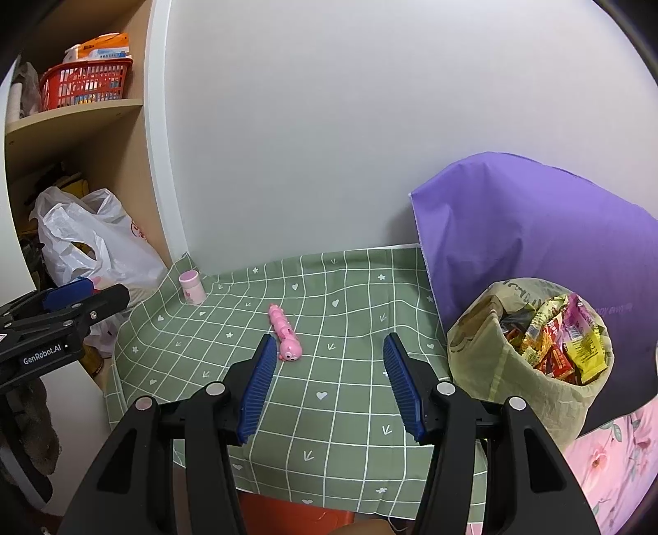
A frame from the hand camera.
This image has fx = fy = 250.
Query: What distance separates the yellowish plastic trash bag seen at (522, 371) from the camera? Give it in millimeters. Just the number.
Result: 196
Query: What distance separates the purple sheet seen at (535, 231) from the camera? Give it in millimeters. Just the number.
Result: 317
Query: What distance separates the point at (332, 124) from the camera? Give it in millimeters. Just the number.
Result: 405
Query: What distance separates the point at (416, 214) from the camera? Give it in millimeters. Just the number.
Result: 397
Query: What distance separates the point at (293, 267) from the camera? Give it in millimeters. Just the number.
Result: 538
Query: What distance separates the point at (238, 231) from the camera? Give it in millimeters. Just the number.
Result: 545
